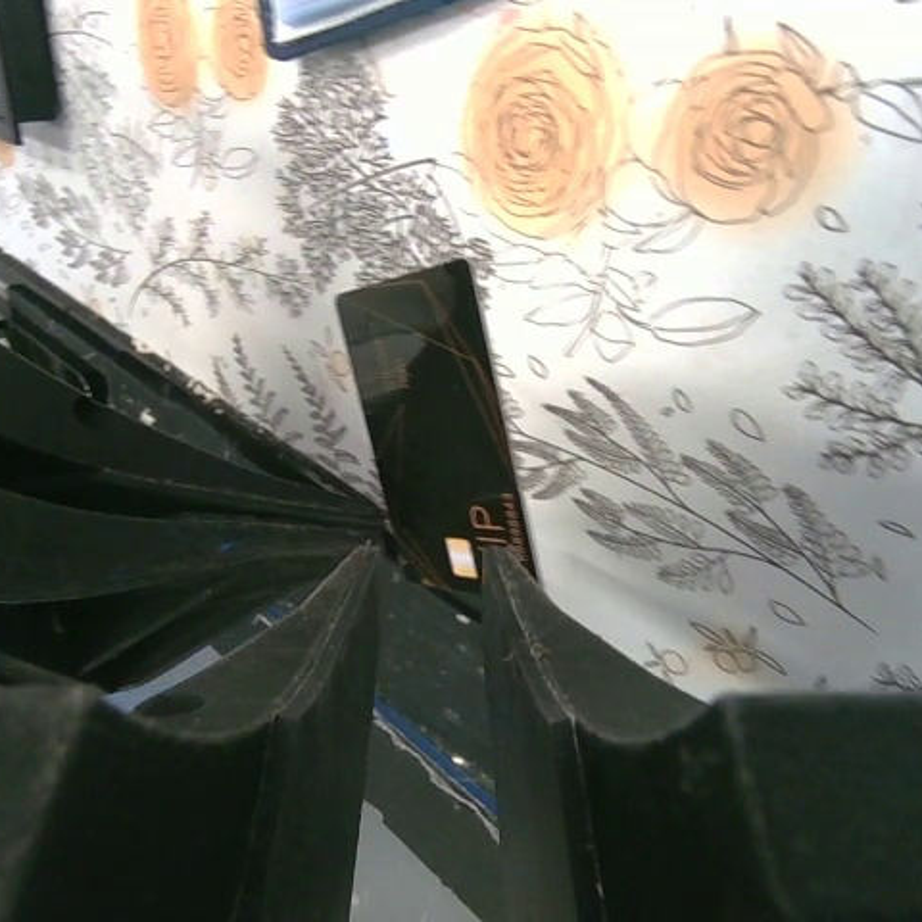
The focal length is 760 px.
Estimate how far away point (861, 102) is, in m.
0.108
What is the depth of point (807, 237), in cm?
11.8
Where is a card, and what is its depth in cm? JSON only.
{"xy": [417, 340], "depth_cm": 19.0}
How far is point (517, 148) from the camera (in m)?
0.152
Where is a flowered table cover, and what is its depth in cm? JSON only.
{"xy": [750, 225], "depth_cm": 12.4}
